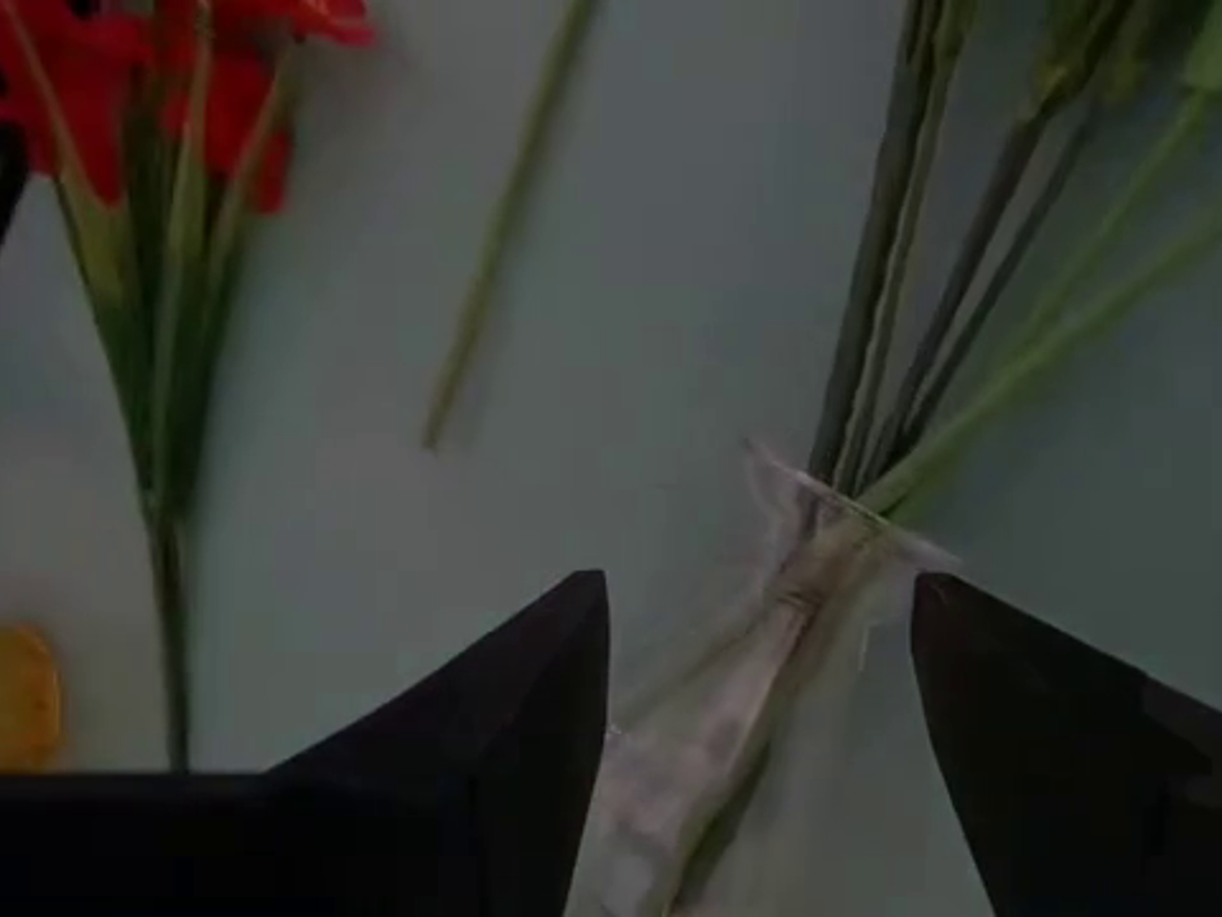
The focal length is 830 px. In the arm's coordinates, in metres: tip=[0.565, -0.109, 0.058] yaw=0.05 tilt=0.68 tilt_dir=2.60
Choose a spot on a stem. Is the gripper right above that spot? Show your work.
Stem: at (469, 342)
Where the gripper would land: (888, 568)
Offset right in the picture: about -0.102 m
Offset up in the picture: about 0.047 m
Picture right, in the arm's axes = (cos(yaw), sin(yaw)) = (cos(0.05), sin(0.05)) = (0.999, 0.050)
Picture up, in the arm's axes = (-sin(yaw), cos(yaw)) = (-0.050, 0.999)
Move = offset right * picture right + offset up * picture up = -0.102 * (0.999, 0.050) + 0.047 * (-0.050, 0.999) = (-0.104, 0.042) m
Goal = tip + move = (0.565, -0.109) + (-0.104, 0.042) = (0.461, -0.067) m
Length of the move = sqrt((-0.104)^2 + 0.042^2) = 0.112 m
Lined up (within 0.02 m)? 0.112 >= 0.02, so no
